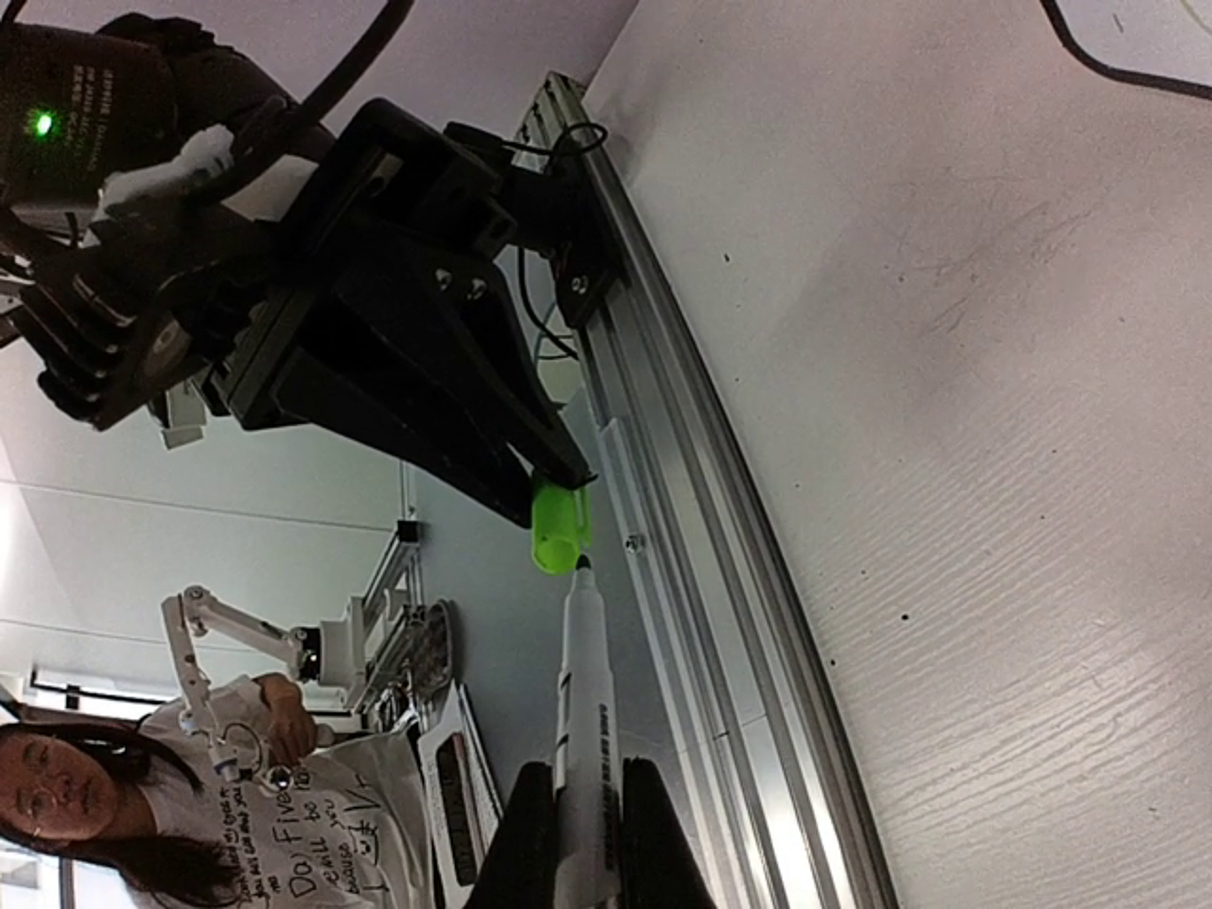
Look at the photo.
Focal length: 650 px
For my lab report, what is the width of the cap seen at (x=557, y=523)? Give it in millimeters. 14 mm.
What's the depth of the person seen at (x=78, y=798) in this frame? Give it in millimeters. 607 mm.
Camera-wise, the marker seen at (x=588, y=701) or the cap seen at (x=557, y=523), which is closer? The marker.
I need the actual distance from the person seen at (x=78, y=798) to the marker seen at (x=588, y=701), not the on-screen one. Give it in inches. 37.6 in.
